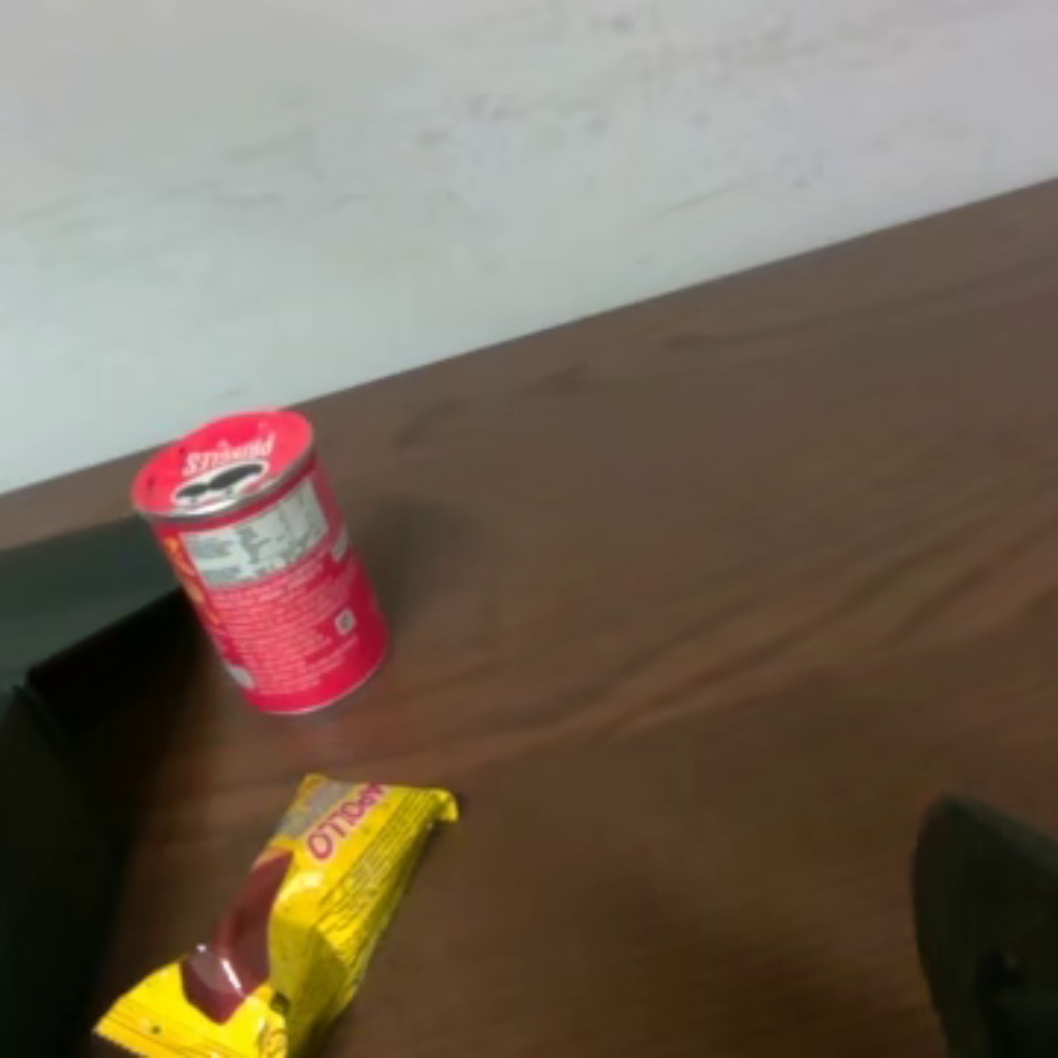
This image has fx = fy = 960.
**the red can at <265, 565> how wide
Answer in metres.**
approx. 0.062 metres

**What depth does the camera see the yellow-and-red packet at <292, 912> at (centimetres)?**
approx. 27.1 centimetres

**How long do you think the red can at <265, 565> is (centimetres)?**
approx. 11.9 centimetres

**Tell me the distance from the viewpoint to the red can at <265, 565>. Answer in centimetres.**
approx. 34.4 centimetres

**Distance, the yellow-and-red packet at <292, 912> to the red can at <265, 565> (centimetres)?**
approx. 12.2 centimetres

